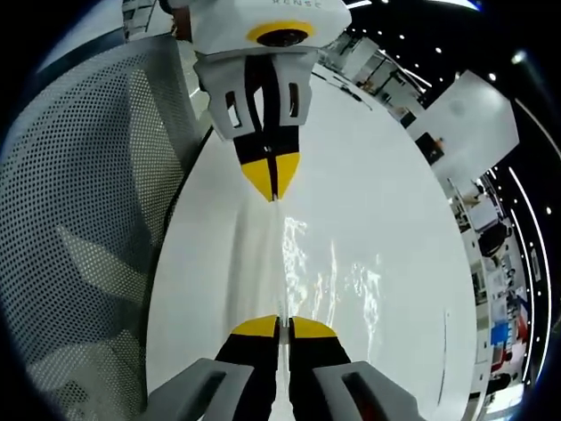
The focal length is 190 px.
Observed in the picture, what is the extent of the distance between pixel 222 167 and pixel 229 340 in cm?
19.9

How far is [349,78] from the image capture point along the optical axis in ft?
12.462

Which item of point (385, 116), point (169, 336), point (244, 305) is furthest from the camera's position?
point (385, 116)

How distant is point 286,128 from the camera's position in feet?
0.445

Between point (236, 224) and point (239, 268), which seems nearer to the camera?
point (239, 268)

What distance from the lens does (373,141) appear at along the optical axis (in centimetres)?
54.3

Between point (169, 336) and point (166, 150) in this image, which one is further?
point (166, 150)

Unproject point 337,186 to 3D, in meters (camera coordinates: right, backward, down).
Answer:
(0.094, -0.305, -0.041)

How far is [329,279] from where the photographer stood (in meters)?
0.207

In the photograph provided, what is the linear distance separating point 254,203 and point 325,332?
0.539 feet

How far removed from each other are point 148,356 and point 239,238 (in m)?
0.151

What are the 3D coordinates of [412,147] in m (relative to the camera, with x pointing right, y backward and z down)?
(0.848, -0.949, -0.429)

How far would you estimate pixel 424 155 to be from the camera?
170.6cm

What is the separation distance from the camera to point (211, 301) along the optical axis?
145 millimetres

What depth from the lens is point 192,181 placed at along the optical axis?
199 mm

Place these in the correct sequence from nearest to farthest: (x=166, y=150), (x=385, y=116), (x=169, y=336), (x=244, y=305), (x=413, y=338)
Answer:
(x=169, y=336) → (x=244, y=305) → (x=166, y=150) → (x=413, y=338) → (x=385, y=116)

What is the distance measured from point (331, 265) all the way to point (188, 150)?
0.240m

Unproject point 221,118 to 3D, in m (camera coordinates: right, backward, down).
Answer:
(-0.041, -0.117, -0.065)

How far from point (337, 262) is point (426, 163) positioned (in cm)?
127.6

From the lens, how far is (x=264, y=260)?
18.7cm

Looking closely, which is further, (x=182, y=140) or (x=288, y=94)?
(x=182, y=140)

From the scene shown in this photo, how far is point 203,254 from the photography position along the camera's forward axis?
16.5 centimetres

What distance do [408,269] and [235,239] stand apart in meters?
0.317
